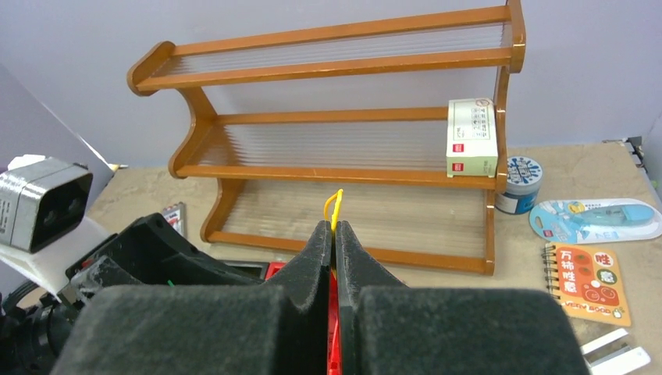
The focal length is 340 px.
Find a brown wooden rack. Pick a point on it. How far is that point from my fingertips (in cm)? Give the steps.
Where the fingertips would meet: pixel (333, 227), depth ~ 15.0 cm
Brown wooden rack: pixel (176, 66), depth ~ 50.8 cm
Ahead = object depth - fingertip depth = 50.8 - 15.0 = 35.8 cm
Right of the fingertips ~ -24.2 cm
Down from the fingertips ~ -20.6 cm
Total distance = sqrt(ahead**2 + right**2 + down**2) = sqrt(35.8**2 + (-24.2)**2 + (-20.6)**2) = 47.9 cm
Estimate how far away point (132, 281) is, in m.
0.199
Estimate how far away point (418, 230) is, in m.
0.556
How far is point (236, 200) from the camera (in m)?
0.692
